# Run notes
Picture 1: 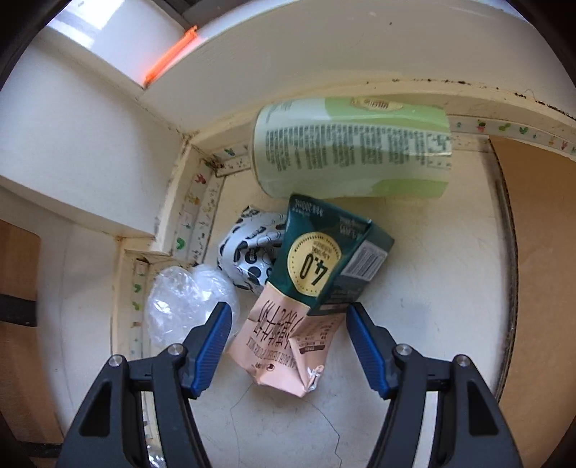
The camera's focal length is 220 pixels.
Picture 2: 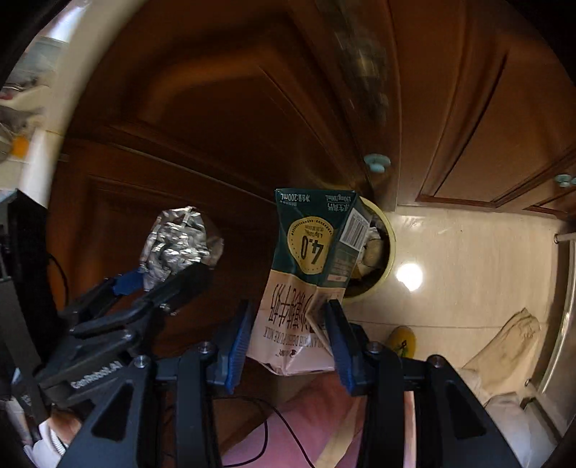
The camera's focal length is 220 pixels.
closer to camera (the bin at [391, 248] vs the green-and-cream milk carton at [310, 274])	green-and-cream milk carton
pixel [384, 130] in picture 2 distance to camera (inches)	7
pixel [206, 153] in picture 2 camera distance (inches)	12
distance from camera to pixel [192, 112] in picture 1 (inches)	6
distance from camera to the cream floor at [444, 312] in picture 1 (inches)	4
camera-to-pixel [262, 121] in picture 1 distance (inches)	4
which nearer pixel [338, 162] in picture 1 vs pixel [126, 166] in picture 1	pixel [338, 162] in picture 1
